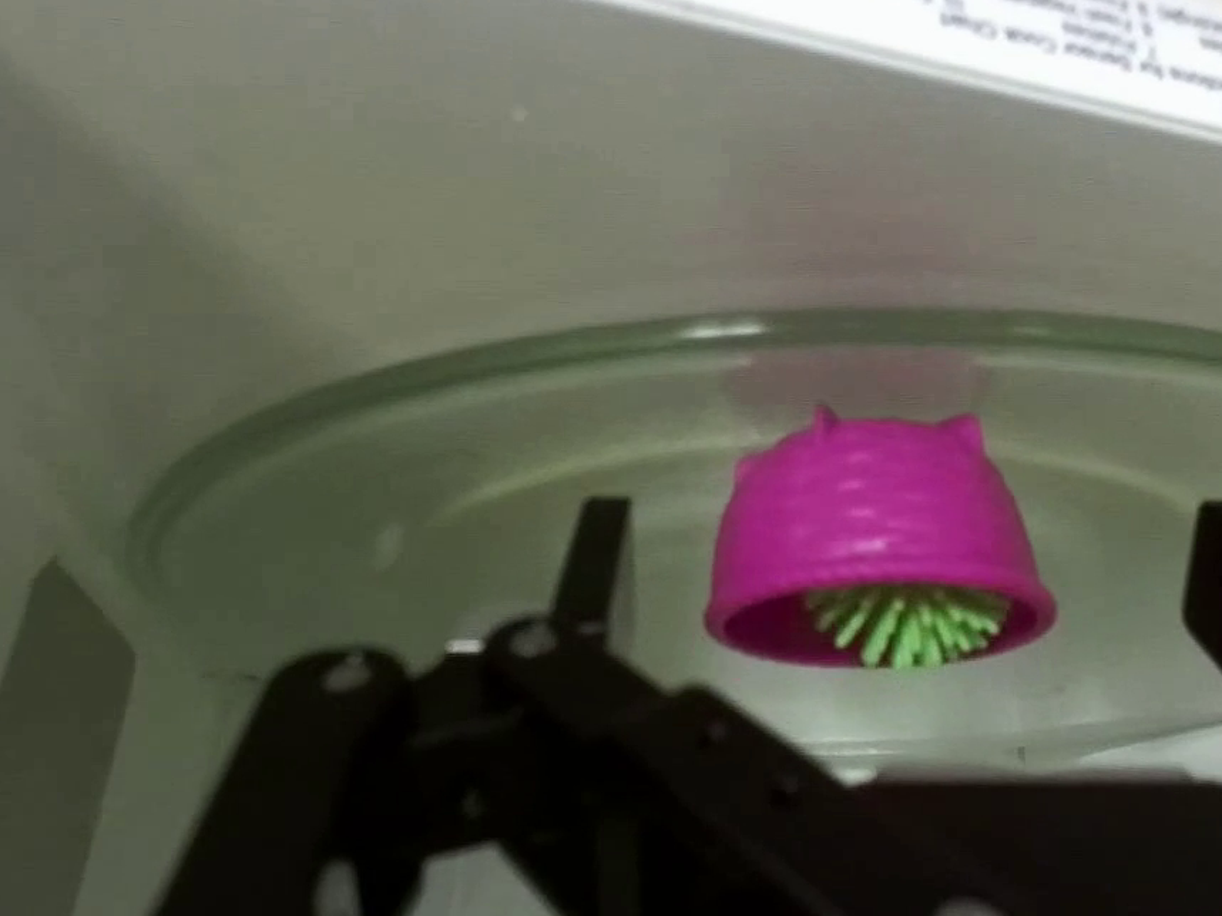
The physical width of the pink cup @ (876, 509) comes out to 0.05 meters.
